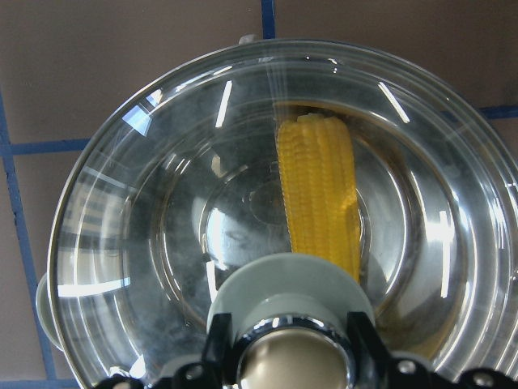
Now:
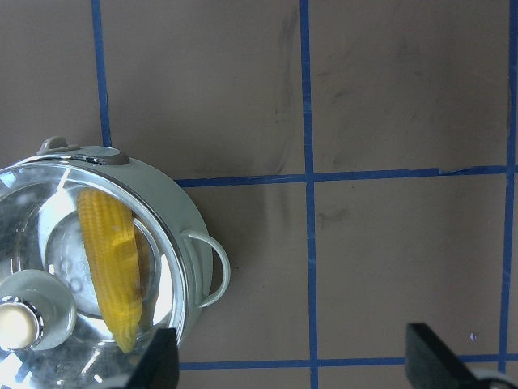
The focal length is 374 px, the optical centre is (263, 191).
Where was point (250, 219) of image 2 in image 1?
hidden
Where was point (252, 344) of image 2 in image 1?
hidden
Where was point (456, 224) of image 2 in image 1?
out of view
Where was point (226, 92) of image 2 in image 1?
out of view
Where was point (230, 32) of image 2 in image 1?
out of view
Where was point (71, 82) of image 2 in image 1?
out of view
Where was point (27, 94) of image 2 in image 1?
out of view
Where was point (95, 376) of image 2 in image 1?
out of view
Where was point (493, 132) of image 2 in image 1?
out of view
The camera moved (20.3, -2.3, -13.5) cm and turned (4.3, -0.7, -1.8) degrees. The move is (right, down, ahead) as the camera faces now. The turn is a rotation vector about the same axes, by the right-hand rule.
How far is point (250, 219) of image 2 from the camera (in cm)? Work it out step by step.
Same point in image 1: hidden, so can't triangulate
Depth by eye ≈ 45.7 cm
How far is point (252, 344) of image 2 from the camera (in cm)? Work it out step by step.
Same point in image 1: hidden, so can't triangulate
Depth by eye ≈ 47.8 cm
